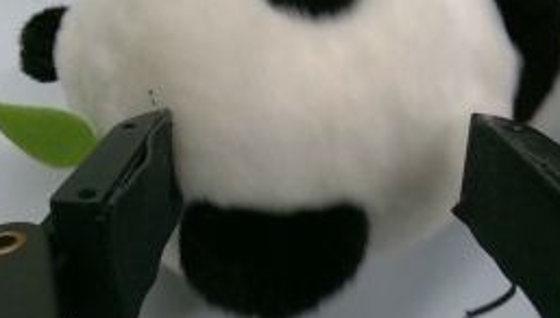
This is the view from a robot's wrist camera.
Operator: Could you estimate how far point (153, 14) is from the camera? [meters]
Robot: 0.119 m
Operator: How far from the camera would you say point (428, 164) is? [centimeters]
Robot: 12.8 cm
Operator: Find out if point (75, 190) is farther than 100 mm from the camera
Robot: nope
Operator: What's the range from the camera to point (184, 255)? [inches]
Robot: 5.0 in
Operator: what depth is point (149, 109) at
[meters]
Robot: 0.124 m
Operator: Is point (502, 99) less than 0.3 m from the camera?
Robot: yep
